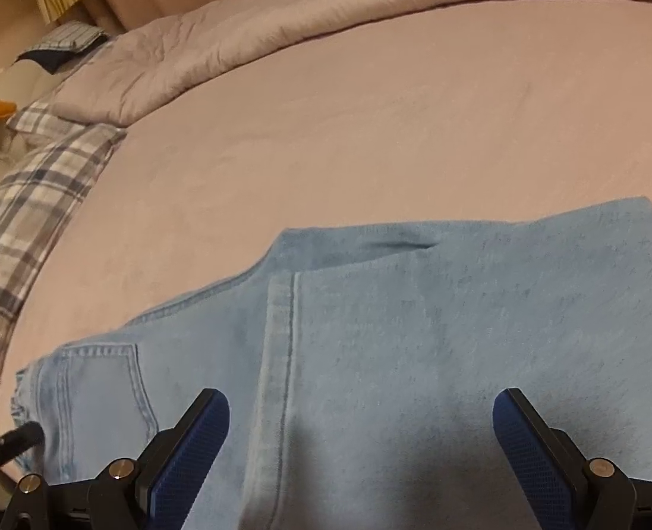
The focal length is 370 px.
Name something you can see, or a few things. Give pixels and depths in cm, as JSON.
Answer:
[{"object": "pink bed", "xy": [455, 135], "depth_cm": 25.0}]

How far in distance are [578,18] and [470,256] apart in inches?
18.20

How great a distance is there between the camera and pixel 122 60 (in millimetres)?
796

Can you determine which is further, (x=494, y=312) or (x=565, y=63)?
(x=565, y=63)

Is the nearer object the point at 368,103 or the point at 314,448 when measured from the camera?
the point at 314,448

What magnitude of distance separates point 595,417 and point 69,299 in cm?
50.6

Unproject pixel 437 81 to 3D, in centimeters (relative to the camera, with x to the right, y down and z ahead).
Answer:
(10.3, -18.0, 31.4)

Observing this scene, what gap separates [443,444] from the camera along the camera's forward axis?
12.9cm

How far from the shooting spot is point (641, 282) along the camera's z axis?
0.13 metres

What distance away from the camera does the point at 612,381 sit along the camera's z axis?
0.11 m

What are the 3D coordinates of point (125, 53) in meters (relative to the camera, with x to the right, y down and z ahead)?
(-0.588, -0.611, 0.811)

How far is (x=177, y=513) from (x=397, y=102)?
1.104ft

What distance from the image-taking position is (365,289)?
0.17m

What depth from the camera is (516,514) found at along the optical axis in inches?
3.84

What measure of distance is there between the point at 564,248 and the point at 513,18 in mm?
430

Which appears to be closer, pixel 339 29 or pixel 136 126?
pixel 339 29

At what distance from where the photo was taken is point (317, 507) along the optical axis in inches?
5.19

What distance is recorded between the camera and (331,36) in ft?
1.80
